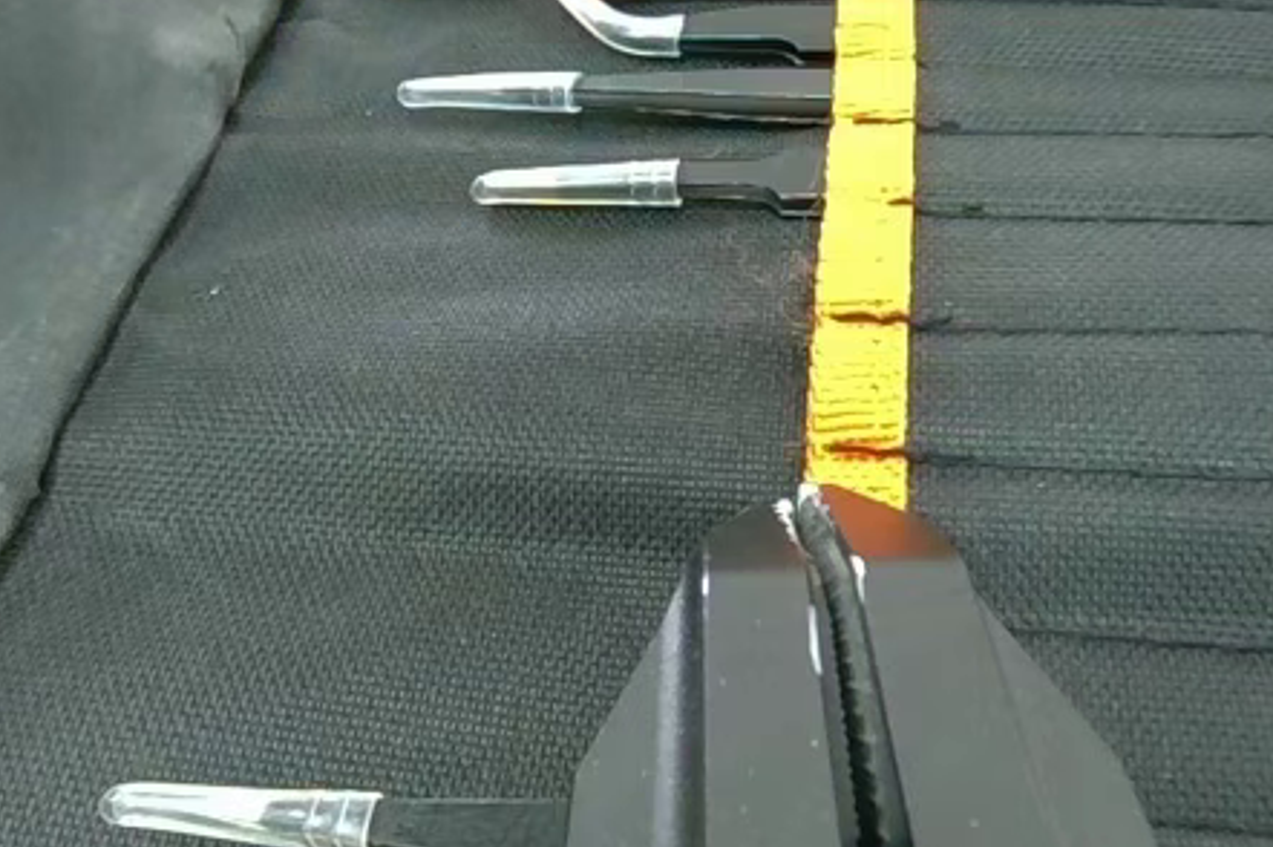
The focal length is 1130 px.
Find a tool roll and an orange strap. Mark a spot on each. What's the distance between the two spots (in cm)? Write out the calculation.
Tool roll: at (1141, 306), depth ≈ 12.3 cm
Orange strap: at (853, 373), depth ≈ 12.1 cm
Gap in the image plane ≈ 3.3 cm
Depth gap = 12.3 - 12.1 = 0.2 cm
Distance = sqrt(gap in the image plane^2 + depth gap^2) = sqrt(3.3^2 + 0.2^2) = 3.3 cm
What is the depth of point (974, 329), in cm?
12.4
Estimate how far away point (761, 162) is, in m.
0.142
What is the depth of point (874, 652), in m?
0.070
